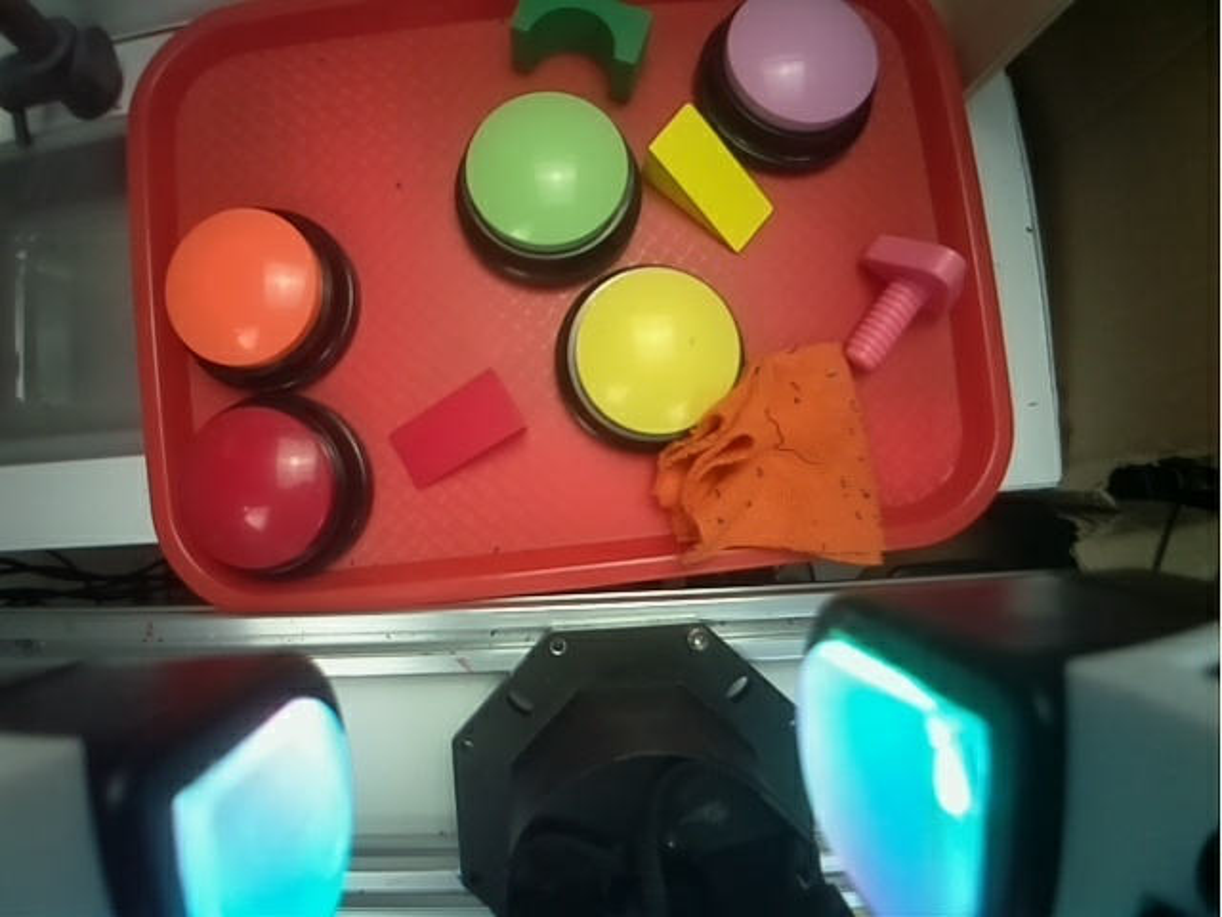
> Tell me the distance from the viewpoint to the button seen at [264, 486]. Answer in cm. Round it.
26 cm
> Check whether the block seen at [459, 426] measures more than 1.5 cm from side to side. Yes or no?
yes
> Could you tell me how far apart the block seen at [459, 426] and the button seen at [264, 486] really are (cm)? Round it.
9 cm
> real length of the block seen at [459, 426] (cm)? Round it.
6 cm
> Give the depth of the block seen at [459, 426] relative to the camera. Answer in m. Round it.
0.29 m
